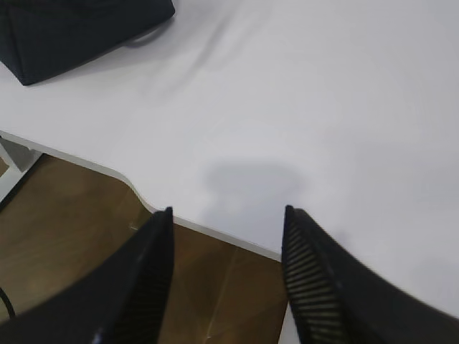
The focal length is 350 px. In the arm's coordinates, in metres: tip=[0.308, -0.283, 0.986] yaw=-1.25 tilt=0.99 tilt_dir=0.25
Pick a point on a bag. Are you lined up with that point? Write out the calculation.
Bag: at (71, 28)
Spot straight below the gripper: (197, 319)
Offset right in the image ≈ -0.153 m
Offset up in the image ≈ 0.302 m
Image right, in the arm's axes = (cos(yaw), sin(yaw)) = (cos(-1.25), sin(-1.25)) = (0.315, -0.949)
Image up, in the arm's axes = (-sin(yaw), cos(yaw)) = (0.949, 0.315)
Move = offset right · image right + offset up · image up = -0.153 · (0.315, -0.949) + 0.302 · (0.949, 0.315) = (0.238, 0.240) m
Target = tip + move = (0.308, -0.283) + (0.238, 0.240) = (0.546, -0.043) m
Distance to move = √(0.238² + 0.240²) = 0.338 m
Lined up (within 0.02 m)? 0.338 ≥ 0.02, so no
